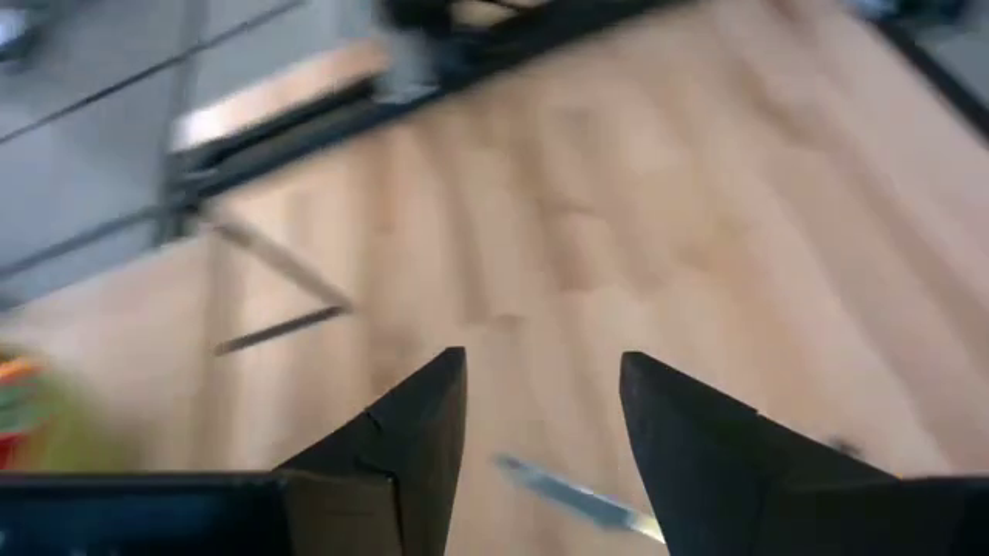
**Question:** What move in the gripper's own frame would carry the fingertips to the knife, in cm? Format: JSON Count right and up and forward as positive.
**Answer:** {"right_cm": 6, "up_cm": -20, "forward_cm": 15}

